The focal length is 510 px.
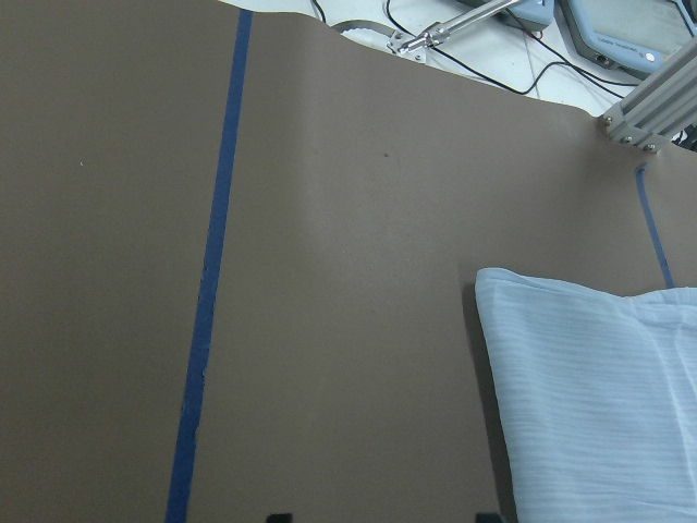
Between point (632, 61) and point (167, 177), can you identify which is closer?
point (167, 177)

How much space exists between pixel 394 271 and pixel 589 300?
17.2cm

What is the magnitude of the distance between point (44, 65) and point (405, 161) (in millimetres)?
258

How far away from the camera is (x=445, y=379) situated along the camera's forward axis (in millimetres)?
330

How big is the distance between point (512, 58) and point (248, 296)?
585mm

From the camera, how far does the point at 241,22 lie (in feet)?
1.327

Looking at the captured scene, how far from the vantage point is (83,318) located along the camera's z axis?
26.8cm

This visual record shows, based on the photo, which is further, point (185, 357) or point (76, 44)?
point (76, 44)

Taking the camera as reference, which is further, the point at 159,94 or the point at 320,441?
the point at 159,94

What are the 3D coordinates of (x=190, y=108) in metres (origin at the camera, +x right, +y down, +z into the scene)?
(-0.110, -0.108, 0.350)

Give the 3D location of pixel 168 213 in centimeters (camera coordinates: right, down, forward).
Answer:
(-11.1, -3.2, 31.1)

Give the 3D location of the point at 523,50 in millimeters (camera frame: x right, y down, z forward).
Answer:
(251, -308, 728)

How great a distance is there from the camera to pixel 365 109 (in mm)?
413

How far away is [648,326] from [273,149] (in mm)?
334

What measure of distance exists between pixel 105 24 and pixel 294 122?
0.148 m

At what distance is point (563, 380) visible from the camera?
0.362 m

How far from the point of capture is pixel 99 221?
0.294 metres

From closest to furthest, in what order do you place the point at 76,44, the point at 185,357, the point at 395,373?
the point at 185,357
the point at 395,373
the point at 76,44

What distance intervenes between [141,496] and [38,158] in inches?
7.86

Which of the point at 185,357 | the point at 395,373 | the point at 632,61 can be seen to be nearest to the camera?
the point at 185,357

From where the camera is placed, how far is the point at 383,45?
603 mm

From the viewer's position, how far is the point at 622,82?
78.6 cm

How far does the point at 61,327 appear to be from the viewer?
0.860ft
